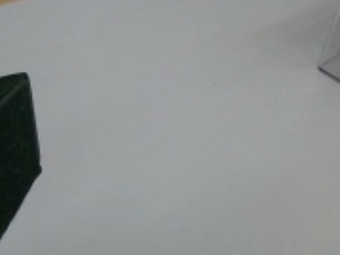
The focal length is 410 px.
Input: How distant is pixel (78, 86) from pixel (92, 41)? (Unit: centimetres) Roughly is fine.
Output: 6
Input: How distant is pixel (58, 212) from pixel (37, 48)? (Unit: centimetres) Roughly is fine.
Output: 17
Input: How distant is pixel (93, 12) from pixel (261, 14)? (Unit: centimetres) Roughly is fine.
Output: 17
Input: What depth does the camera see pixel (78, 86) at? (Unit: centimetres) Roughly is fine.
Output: 32
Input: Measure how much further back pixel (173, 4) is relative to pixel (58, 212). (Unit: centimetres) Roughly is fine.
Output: 18
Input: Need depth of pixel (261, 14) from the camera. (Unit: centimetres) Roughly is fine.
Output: 42
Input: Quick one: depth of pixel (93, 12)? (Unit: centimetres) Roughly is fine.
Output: 40
